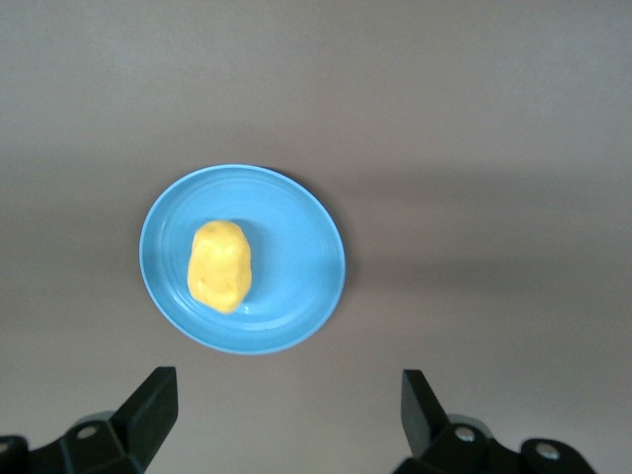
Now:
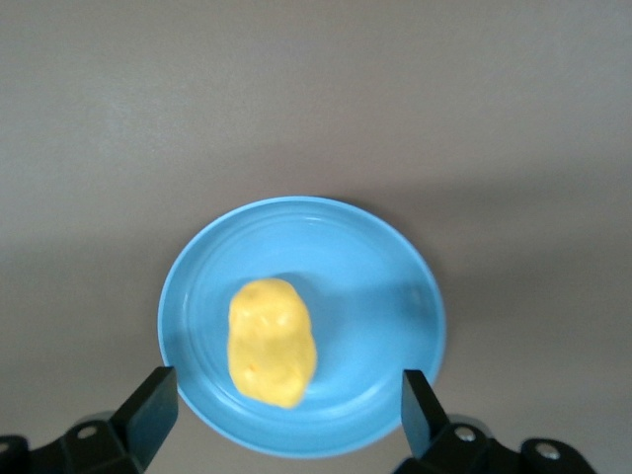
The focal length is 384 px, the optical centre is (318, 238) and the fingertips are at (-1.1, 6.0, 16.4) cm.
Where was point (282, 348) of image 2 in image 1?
[226, 270]
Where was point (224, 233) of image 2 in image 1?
[198, 182]
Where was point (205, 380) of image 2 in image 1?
[168, 286]
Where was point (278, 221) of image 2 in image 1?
[240, 181]
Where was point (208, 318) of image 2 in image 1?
[178, 241]
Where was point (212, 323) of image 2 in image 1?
[180, 245]
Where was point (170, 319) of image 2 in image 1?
[150, 238]
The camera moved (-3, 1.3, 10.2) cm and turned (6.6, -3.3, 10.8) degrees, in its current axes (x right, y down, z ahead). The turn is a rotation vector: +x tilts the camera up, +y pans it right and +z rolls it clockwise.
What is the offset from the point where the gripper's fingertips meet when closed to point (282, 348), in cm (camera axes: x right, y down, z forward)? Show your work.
In image 1: (226, 270)
Lens distortion: small
Without the rotation = (226, 270) rotated by (-6.6, 3.3, -10.8) degrees = (259, 329)
Disparity in x = 259 - 282 = -23 px
Pixels from centre = 259 - 318 = -59 px
Depth = (focal length * move right - pixels from centre * move ahead) / disparity = (384 * (-3) - (-59) * 10.2) / (-23) = (-1152 - (-601.8)) / (-23) = -550.2 / (-23) = 23.9 cm
Right of the camera = (x - centre x) * depth / focal length = (282 - 318) * 23.9 / 384 = -2.2 cm
Down from the camera = (y - centre y) * depth / focal length = (348 - 238) * 23.9 / 384 = 6.8 cm
Offset = (right, down, depth) - fingertips = (-2.2, 6.8, 23.9) - (-1.1, 6.0, 16.4) = (-1.1, 0.8, 7.5) cm
Between the fingers? no
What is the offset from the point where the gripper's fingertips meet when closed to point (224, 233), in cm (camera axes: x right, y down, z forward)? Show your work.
In image 1: (198, 182)
Lens distortion: small
Without the rotation = (198, 182) rotated by (-6.6, 3.3, -10.8) degrees = (218, 248)
Disparity in y = 248 - 233 = 15 px
Pixels from centre = 248 - 238 = 10 px
Depth = (focal length * move down - pixels from centre * move ahead) / disparity = (384 * 1.3 - 10 * 10.2) / 15 = (499.2 - 102) / 15 = 397.2 / 15 = 26.5 cm
Right of the camera = (x - centre x) * depth / focal length = (224 - 318) * 26.5 / 384 = -6.5 cm
Down from the camera = (y - centre y) * depth / focal length = (233 - 238) * 26.5 / 384 = -0.3 cm
Offset = (right, down, depth) - fingertips = (-6.5, -0.3, 26.5) - (-1.1, 6.0, 16.4) = (-5.4, -6.3, 10.1) cm
Between the fingers? no
